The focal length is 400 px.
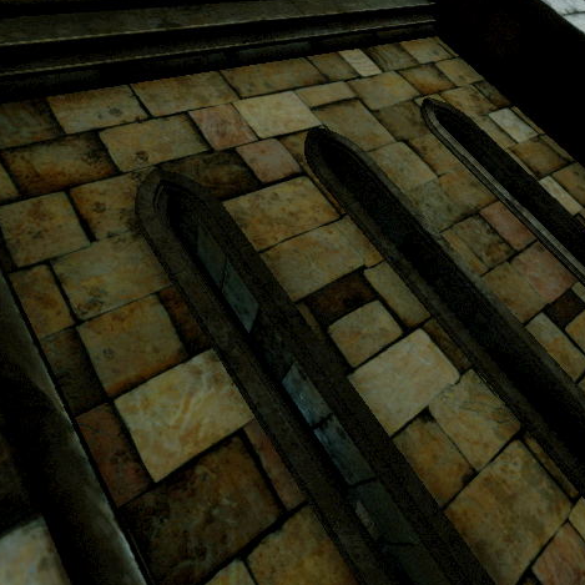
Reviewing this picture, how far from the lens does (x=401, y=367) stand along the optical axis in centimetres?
166

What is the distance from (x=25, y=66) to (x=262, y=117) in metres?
1.14

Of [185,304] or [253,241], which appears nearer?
[185,304]

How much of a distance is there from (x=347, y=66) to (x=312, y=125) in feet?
2.46

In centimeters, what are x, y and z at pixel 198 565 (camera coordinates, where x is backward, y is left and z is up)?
(-116, 28, -81)

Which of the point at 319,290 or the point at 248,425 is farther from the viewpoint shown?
the point at 319,290

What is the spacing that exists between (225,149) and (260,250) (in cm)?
64

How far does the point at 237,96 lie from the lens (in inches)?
91.2

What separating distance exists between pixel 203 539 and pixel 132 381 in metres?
0.56

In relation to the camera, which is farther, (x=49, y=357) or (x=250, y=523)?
(x=49, y=357)

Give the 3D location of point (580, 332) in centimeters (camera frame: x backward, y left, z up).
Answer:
(-200, -147, -21)

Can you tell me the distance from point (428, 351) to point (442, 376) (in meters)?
0.12

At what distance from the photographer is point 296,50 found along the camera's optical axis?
2.64m

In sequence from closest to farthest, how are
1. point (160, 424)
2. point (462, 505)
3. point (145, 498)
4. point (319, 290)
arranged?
point (145, 498) → point (160, 424) → point (462, 505) → point (319, 290)

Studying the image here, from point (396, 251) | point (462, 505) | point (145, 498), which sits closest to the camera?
point (145, 498)

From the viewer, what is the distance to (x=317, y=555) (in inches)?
48.9

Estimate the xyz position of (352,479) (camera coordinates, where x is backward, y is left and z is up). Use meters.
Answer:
(-1.61, -0.25, -0.77)

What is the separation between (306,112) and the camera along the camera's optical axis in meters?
2.39

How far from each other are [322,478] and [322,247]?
1.01m

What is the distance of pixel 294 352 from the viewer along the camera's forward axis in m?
1.60

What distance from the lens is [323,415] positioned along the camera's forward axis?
5.20 feet

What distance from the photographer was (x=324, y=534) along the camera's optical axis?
128cm

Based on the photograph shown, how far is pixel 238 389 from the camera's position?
57.1 inches
